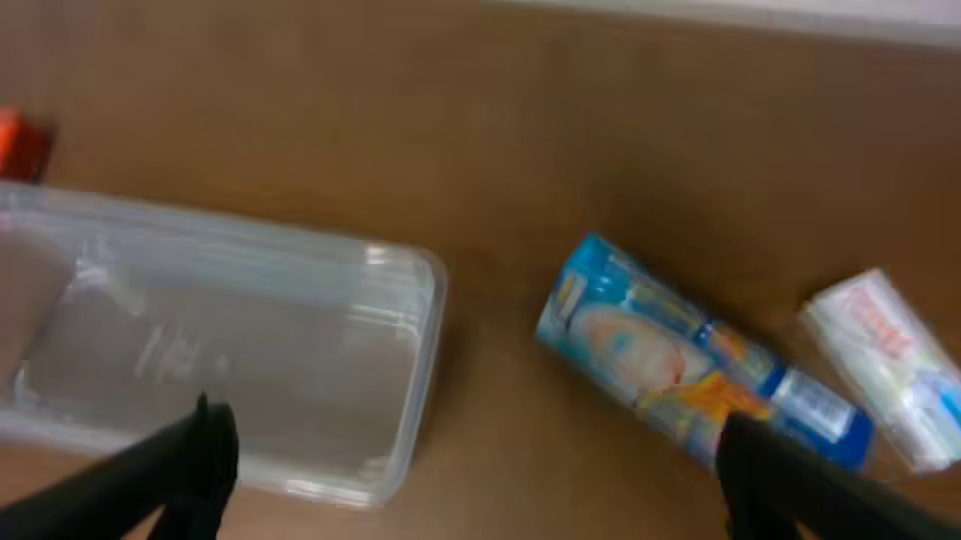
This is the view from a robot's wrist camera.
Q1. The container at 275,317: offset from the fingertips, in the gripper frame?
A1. 150 millimetres left, 111 millimetres down and 239 millimetres forward

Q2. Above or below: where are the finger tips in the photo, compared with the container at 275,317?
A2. below

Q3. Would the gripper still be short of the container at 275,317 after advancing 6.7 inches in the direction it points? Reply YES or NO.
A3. YES

